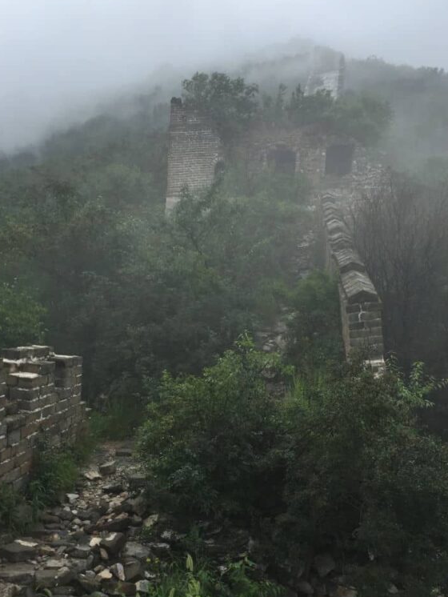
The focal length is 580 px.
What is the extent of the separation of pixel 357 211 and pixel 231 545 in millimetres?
8866

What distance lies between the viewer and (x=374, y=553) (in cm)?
418

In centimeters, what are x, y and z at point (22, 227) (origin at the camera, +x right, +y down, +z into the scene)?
(-359, -125, 1047)

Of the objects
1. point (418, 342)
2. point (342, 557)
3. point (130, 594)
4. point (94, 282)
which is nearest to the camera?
point (130, 594)

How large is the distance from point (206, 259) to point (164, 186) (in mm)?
8086

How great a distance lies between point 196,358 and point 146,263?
2317 mm

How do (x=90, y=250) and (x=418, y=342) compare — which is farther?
(x=90, y=250)

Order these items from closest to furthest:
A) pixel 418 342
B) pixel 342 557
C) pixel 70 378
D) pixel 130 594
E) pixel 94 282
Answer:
pixel 130 594 < pixel 342 557 < pixel 70 378 < pixel 418 342 < pixel 94 282

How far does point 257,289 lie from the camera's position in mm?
10684

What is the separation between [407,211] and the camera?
10800 millimetres

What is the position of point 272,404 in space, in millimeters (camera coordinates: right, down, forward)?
(449, 983, 5381)

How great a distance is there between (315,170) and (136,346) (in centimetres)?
1034

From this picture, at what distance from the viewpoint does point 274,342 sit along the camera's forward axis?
31.4 ft

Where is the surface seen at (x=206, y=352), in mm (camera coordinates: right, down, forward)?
(-262, 786, 8464)

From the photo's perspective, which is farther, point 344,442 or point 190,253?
point 190,253

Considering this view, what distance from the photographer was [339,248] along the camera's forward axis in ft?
33.8

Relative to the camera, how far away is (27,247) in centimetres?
1079

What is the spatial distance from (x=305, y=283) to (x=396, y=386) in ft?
16.3

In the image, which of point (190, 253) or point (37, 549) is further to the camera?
point (190, 253)

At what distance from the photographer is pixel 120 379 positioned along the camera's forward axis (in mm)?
8523

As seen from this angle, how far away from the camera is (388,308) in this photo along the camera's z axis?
364 inches

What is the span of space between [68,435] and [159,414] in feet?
4.74

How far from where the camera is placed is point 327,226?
11.9 meters
